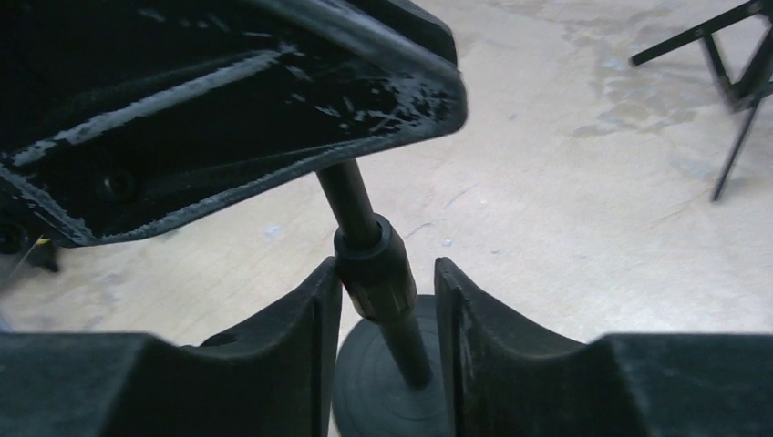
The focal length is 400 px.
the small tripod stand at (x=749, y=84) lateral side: right
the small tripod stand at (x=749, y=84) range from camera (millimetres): 276
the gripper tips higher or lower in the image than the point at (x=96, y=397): higher
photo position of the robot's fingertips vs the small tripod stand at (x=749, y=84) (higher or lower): lower
